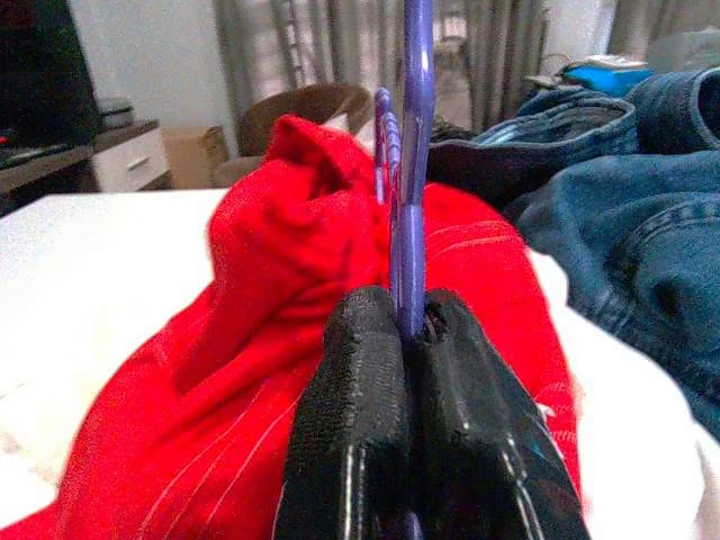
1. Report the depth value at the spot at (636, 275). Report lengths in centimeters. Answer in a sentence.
It's about 17.6 centimeters away.
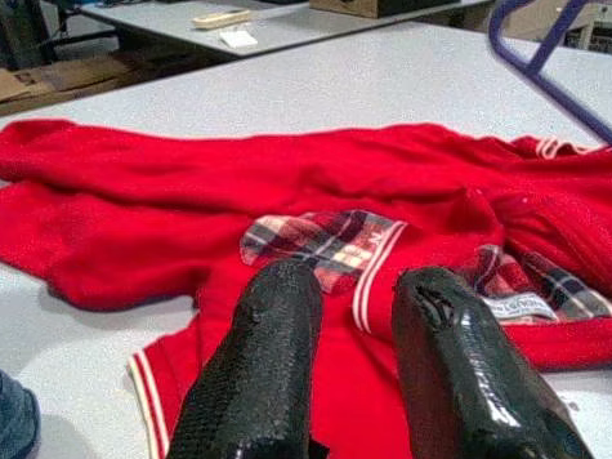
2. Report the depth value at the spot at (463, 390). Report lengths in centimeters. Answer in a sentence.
It's about 6.2 centimeters away.
